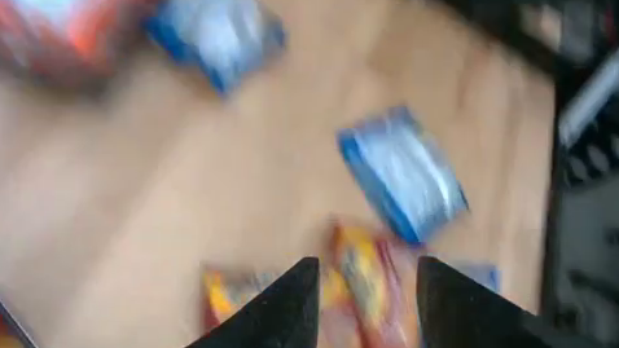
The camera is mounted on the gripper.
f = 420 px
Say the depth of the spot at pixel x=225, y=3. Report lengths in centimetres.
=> Roughly 46.5 centimetres.
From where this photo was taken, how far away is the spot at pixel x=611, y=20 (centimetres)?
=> 64.5 centimetres from the camera.
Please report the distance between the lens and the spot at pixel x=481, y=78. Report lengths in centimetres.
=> That's 67.4 centimetres.
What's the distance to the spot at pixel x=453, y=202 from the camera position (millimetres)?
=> Maybe 500 millimetres.
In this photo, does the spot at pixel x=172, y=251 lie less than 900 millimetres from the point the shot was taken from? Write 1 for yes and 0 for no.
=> 1
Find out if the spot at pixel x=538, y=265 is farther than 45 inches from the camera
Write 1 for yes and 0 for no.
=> 0
